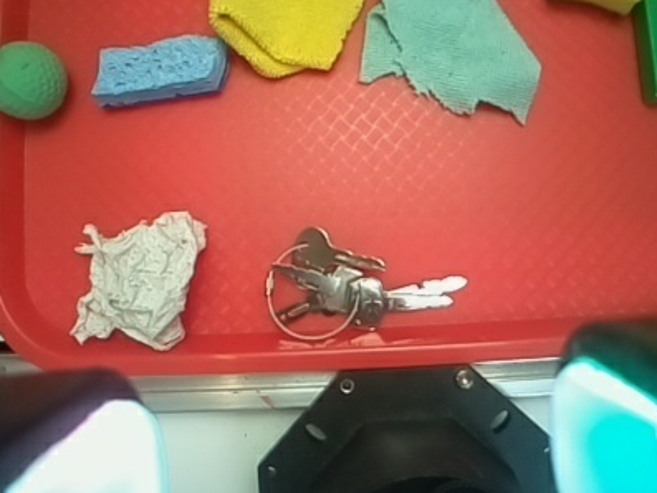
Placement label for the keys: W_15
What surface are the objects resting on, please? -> They are resting on a red tray with a textured surface.
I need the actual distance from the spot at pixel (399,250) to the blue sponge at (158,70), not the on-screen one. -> 0.155 m.
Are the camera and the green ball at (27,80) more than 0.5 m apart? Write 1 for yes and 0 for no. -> 0
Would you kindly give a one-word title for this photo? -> Assortment
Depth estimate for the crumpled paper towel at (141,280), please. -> 0.254 m.
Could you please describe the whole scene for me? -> Several everyday items are spread out on a red tray, including a bunch of keys on a ring, a crumpled piece of white paper, a blue sponge, a green ball, and yellow and teal cloths. Parts of a gripper show at the lower corners, and a black mount sits beside the tray at the bottom.
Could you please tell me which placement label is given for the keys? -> The label is W_15.
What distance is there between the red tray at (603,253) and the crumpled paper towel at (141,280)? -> 0.234 m.
